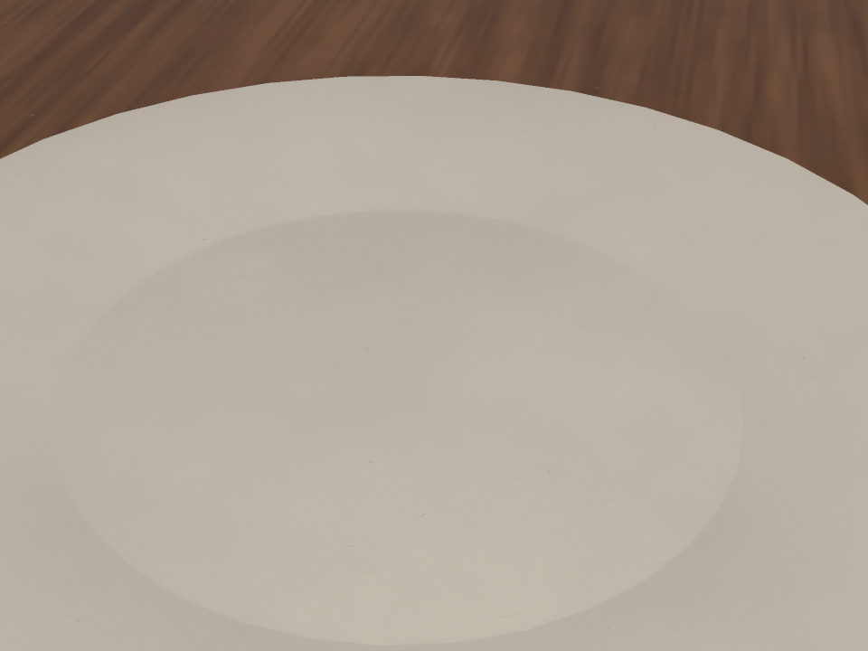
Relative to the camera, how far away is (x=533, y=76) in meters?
0.38

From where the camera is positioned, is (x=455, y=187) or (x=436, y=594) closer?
(x=436, y=594)

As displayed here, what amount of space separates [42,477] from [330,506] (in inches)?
2.02

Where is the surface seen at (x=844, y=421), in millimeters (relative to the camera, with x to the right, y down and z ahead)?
(75, 18, 236)

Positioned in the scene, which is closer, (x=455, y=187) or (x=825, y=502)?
(x=825, y=502)

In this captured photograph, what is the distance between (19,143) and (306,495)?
6.44 inches

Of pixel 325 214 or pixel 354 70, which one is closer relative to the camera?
pixel 325 214

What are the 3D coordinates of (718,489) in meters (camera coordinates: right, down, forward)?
(0.051, 0.029, 0.229)

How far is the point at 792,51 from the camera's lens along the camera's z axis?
39.8 centimetres

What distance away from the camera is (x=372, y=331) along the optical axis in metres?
0.27

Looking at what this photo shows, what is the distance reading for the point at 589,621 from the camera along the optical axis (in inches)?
7.96

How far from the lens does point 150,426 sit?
241mm

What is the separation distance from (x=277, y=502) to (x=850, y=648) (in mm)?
97

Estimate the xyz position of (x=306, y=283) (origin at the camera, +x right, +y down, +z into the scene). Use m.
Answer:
(-0.028, -0.009, 0.281)

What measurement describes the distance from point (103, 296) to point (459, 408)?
83 mm

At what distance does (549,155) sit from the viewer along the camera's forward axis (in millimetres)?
316

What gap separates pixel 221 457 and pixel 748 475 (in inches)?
3.75

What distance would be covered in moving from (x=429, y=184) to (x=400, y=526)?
115 mm

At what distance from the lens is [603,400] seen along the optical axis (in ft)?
0.82

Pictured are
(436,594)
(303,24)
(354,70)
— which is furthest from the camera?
(303,24)

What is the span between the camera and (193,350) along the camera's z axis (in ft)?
0.85

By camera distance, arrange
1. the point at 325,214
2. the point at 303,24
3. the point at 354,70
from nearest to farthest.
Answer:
the point at 325,214 < the point at 354,70 < the point at 303,24

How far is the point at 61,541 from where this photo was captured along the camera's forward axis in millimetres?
213
